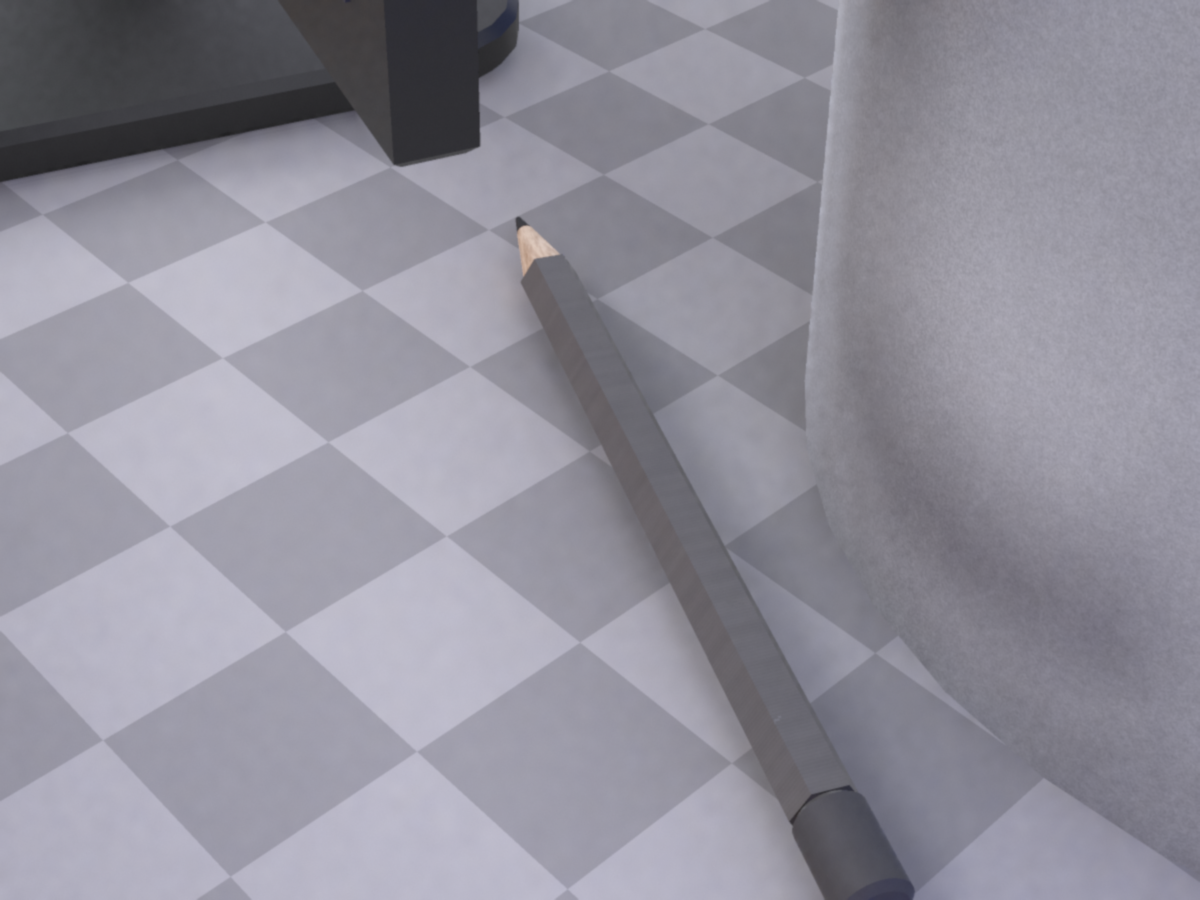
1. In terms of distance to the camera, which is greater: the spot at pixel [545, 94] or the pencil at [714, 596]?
the spot at pixel [545, 94]
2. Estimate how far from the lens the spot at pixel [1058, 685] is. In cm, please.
20.9 cm
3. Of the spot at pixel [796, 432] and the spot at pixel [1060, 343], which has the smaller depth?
the spot at pixel [1060, 343]
